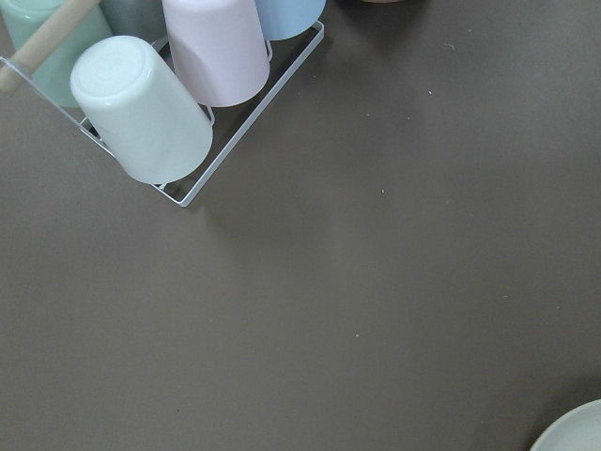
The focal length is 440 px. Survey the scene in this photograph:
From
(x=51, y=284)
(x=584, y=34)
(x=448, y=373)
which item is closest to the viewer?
(x=448, y=373)

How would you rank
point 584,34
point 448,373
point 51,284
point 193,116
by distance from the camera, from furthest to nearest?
point 584,34 > point 51,284 > point 448,373 > point 193,116

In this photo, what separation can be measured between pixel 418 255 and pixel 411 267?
13 millimetres

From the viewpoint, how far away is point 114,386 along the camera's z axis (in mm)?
383

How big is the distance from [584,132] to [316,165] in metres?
0.255

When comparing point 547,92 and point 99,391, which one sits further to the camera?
point 547,92

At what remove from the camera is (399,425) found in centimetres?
36.7

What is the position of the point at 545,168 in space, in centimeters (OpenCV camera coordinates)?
(22.7, -5.5, 40.6)

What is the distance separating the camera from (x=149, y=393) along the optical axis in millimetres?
381

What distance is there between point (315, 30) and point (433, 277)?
270mm

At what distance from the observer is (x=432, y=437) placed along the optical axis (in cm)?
36.4

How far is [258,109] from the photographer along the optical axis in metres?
0.426

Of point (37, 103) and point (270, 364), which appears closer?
point (270, 364)

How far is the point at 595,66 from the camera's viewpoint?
42.5 cm

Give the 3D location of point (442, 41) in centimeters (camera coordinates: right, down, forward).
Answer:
(14.2, -18.6, 43.7)

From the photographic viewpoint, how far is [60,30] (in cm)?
26.2

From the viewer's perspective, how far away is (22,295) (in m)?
0.403

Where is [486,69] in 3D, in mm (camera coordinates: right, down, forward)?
(182, -155, 428)

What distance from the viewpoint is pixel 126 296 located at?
39.9 cm

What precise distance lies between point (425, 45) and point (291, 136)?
164mm

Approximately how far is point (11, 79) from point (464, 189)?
35.8cm

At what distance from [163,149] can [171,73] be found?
1.99 inches

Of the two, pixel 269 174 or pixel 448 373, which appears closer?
pixel 448 373
